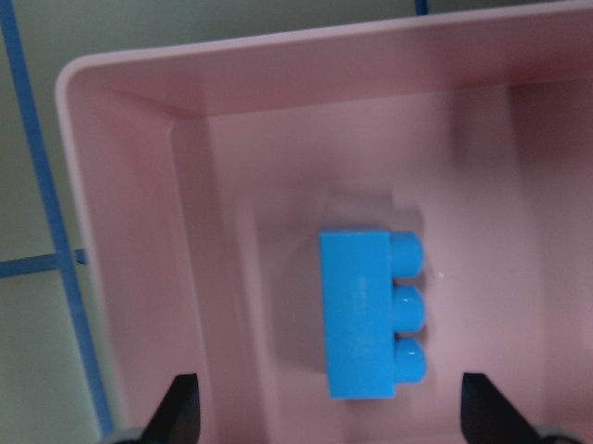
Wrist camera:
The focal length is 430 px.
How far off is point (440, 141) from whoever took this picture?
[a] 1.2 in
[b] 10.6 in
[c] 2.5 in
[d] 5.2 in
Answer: [b]
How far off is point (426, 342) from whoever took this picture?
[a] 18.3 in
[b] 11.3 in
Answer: [b]
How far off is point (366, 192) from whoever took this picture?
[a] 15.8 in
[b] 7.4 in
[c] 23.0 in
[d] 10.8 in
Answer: [d]
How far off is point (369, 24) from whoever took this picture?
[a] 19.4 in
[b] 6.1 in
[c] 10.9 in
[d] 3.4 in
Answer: [b]
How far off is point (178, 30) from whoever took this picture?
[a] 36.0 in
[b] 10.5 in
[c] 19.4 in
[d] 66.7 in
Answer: [b]
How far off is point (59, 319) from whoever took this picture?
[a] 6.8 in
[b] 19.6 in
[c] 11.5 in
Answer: [c]
